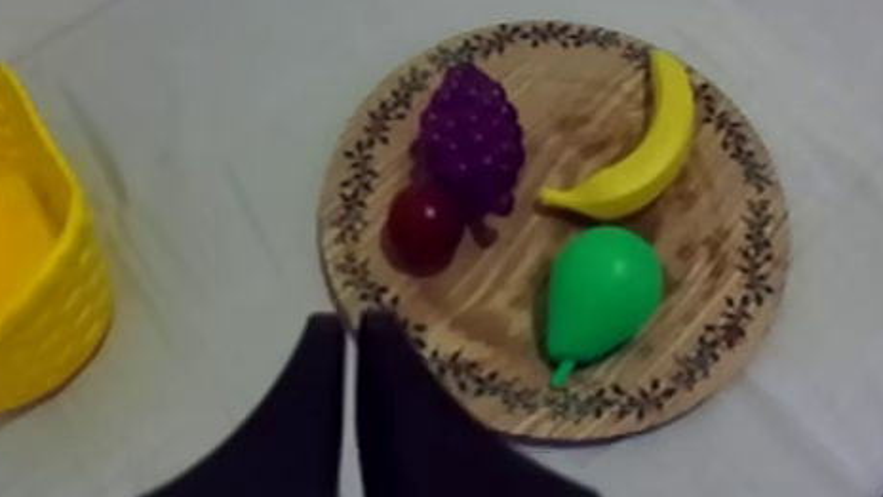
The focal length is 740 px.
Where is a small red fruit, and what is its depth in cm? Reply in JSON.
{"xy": [423, 225], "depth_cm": 45.4}
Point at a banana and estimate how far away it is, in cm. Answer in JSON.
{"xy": [613, 193], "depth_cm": 45.9}
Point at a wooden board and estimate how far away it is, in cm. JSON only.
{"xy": [569, 69], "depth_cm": 54.9}
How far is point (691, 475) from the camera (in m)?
0.375
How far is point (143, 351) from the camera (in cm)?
48.6
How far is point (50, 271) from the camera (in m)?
0.387
